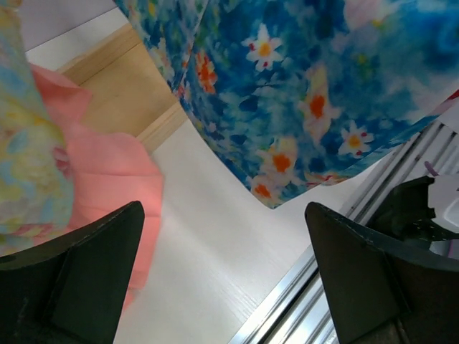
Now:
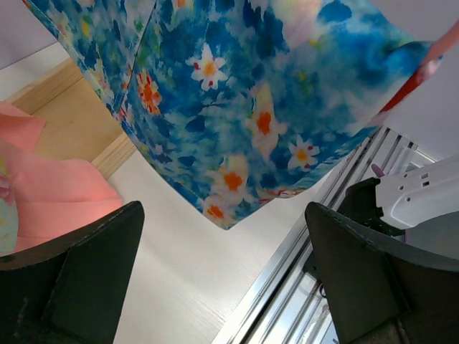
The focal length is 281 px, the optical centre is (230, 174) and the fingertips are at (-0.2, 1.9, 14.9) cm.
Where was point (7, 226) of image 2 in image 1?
[64, 199]
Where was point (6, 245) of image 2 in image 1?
[63, 217]
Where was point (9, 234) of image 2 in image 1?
[66, 207]
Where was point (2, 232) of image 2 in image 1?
[60, 205]
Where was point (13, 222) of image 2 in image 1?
[69, 195]
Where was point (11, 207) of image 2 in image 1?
[68, 181]
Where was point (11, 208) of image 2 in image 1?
[68, 181]
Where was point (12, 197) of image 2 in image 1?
[69, 171]
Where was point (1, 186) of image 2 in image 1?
[61, 160]
